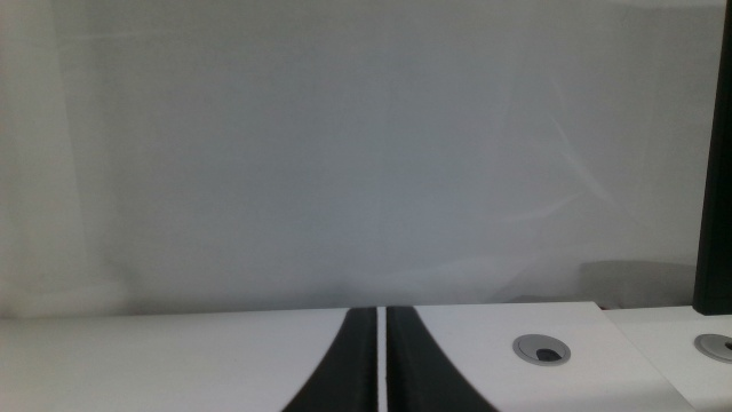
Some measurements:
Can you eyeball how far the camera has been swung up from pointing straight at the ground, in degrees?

73°

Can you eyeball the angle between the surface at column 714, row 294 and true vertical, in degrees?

0°

